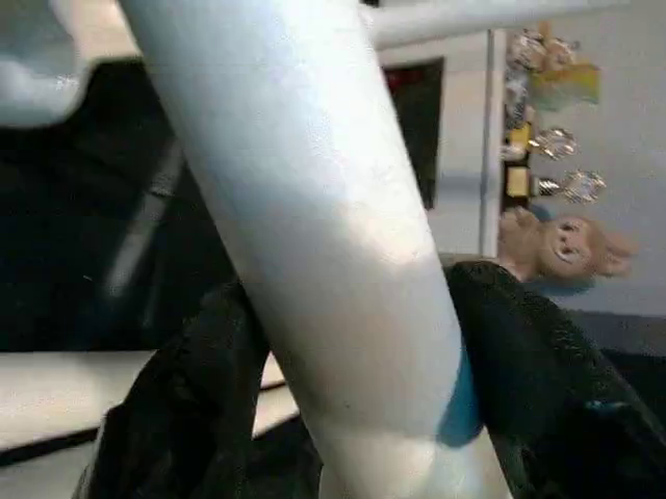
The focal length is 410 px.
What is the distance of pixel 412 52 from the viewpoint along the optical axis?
26.45 inches

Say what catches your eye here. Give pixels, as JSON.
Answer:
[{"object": "leg", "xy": [311, 238]}]
